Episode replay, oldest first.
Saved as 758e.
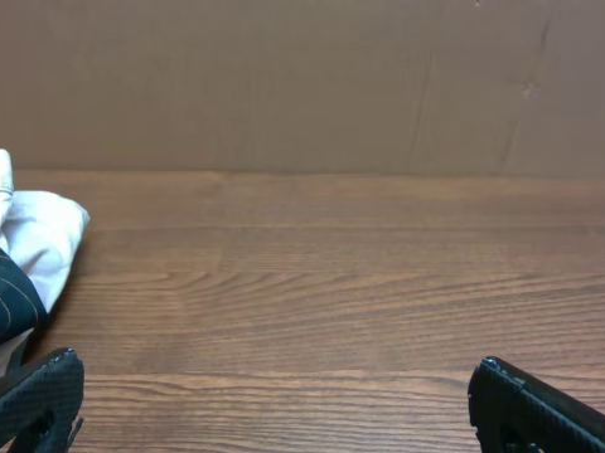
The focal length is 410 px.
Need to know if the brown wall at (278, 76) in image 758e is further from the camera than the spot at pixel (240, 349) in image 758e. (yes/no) yes
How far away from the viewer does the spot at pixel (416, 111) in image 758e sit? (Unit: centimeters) 59.0
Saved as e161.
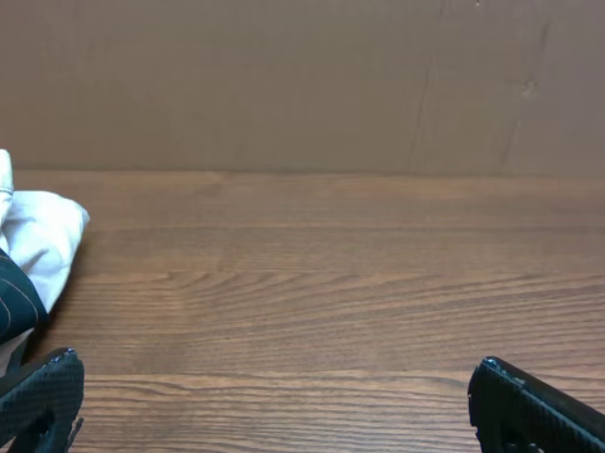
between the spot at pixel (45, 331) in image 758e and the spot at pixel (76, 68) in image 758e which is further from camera spot at pixel (76, 68) in image 758e
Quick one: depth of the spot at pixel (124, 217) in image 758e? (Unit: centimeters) 48.1
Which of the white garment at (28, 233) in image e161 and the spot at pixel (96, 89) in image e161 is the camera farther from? spot at pixel (96, 89) in image e161
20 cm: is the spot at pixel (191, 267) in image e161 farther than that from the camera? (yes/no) yes
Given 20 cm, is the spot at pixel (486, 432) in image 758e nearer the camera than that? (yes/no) yes
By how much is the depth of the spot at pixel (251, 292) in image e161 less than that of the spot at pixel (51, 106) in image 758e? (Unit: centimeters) 17.8
